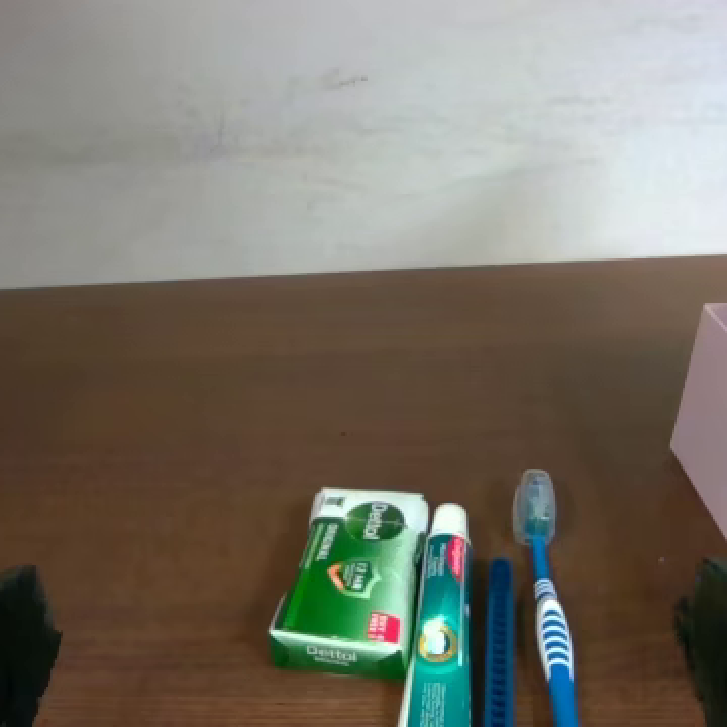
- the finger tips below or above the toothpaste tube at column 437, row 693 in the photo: above
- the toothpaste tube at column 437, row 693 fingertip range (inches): 7.1
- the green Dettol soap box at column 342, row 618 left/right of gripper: left
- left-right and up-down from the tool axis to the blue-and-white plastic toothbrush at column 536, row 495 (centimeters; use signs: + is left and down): (-8.1, 12.9)
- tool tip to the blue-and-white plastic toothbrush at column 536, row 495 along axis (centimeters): 19.3
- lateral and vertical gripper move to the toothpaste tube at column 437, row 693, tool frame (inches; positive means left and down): (-1.0, 5.9)
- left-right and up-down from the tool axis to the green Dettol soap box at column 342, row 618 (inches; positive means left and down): (0.5, 5.4)
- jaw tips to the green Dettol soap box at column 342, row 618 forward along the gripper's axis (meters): 0.121
